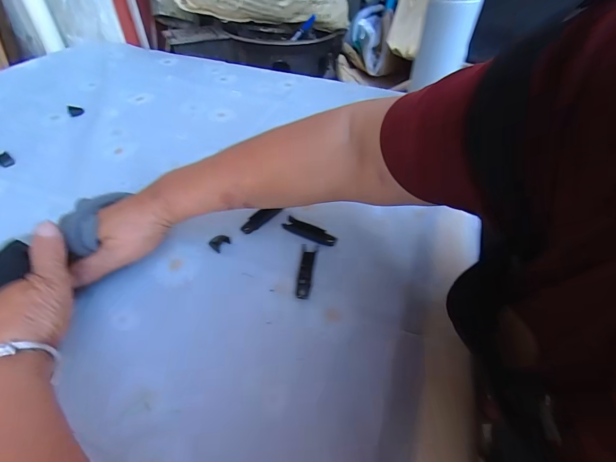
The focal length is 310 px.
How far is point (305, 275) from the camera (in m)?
0.319
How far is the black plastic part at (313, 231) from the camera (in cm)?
35.6
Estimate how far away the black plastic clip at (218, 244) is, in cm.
34.3
